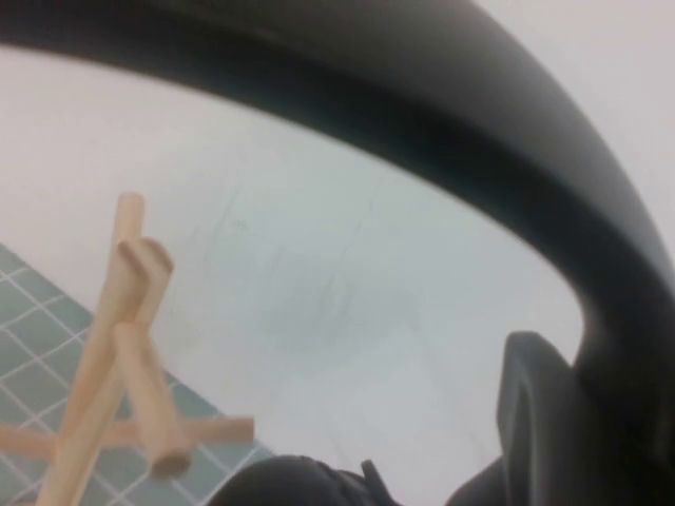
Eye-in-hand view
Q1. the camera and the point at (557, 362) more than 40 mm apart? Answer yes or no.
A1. Yes

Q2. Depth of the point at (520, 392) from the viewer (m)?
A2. I'd estimate 0.102 m.

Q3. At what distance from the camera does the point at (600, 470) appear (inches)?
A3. It's about 2.8 in away.

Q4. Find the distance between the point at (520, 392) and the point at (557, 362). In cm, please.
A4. Somewhere around 0.8 cm.

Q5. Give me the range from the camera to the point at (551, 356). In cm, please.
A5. 10.3 cm or so.

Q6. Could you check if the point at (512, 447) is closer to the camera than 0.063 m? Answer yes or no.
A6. No

